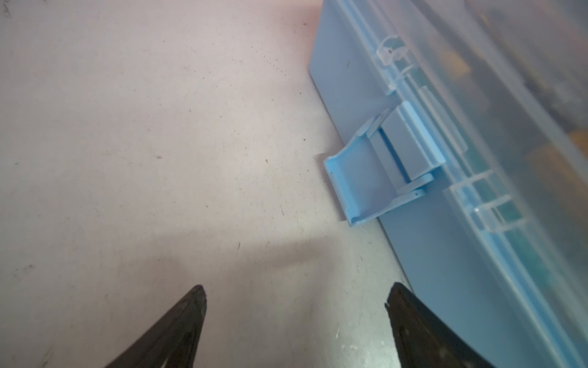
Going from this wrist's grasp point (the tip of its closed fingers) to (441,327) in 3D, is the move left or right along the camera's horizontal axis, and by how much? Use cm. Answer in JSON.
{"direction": "right", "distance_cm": 4.9}

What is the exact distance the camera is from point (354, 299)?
0.127 metres

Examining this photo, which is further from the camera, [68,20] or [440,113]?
[68,20]

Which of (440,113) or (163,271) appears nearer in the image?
(440,113)

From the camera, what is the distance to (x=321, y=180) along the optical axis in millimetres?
152

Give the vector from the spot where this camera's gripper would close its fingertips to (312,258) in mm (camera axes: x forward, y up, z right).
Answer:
(37, 4, 12)

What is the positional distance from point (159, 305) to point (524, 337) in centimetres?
16.5

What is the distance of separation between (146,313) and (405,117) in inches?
6.24

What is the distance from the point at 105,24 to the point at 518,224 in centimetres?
29.1

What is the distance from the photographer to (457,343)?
6.2 centimetres

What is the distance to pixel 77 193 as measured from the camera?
0.119 metres

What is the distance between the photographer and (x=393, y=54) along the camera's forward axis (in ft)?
0.334

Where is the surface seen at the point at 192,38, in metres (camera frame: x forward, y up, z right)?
(0.180, 0.117, -0.091)

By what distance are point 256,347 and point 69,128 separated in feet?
0.563

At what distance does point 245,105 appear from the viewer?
163mm

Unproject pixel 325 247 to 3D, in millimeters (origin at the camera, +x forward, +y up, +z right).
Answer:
(136, -41, 20)

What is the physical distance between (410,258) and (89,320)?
0.582 feet

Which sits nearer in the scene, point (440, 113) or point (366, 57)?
point (440, 113)

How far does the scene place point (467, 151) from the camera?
0.086 metres

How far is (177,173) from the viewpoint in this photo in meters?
0.135

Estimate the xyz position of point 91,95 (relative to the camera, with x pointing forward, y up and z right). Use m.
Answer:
(0.143, 0.056, -0.143)

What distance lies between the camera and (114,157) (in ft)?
0.430

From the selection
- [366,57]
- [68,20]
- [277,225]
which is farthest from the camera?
[68,20]

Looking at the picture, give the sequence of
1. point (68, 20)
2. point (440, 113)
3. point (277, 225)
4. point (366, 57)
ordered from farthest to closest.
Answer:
point (68, 20) → point (277, 225) → point (366, 57) → point (440, 113)

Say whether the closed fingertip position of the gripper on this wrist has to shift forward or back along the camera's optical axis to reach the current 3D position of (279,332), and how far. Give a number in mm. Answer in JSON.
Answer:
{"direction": "forward", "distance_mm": 20}

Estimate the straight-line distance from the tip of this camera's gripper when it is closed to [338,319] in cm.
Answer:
4.6

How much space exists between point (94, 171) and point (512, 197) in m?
0.213
